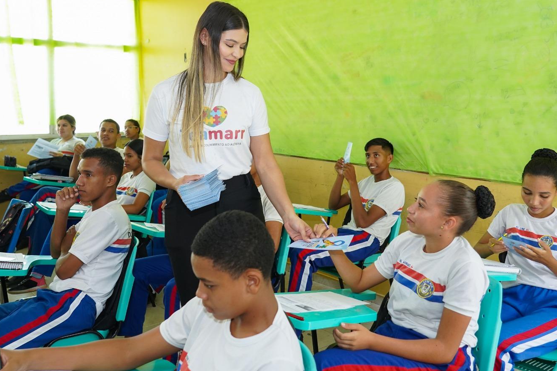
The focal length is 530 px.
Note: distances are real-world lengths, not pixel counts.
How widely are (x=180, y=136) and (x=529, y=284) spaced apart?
164 centimetres

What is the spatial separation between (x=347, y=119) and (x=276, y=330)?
3.05m

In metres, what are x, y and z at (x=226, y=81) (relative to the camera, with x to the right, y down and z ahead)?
(-0.18, -0.36, 1.83)

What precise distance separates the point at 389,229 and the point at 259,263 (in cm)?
237

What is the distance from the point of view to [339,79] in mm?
4011

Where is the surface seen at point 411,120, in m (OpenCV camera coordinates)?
(0.88, -0.43, 3.50)

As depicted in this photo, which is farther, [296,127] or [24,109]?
[24,109]

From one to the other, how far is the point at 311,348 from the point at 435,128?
1564 millimetres

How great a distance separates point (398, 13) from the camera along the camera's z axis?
11.6 ft

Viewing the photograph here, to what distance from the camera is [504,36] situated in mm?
2966

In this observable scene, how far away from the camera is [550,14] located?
2760 millimetres

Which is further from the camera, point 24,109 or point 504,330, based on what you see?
point 24,109

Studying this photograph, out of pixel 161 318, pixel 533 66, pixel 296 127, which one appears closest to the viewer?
pixel 533 66

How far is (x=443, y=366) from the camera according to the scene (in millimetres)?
1484

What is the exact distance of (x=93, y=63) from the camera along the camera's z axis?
656cm

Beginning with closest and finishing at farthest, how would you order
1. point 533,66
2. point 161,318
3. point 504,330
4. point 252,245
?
1. point 252,245
2. point 504,330
3. point 533,66
4. point 161,318

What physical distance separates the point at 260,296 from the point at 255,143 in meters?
0.94

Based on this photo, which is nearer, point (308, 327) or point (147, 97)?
point (308, 327)

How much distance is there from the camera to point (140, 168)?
404cm

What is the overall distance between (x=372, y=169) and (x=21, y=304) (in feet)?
7.44

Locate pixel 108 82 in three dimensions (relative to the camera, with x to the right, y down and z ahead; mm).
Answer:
(-2134, -1288, 6692)

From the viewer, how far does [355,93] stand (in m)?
3.87

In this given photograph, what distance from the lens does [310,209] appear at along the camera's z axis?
3424mm
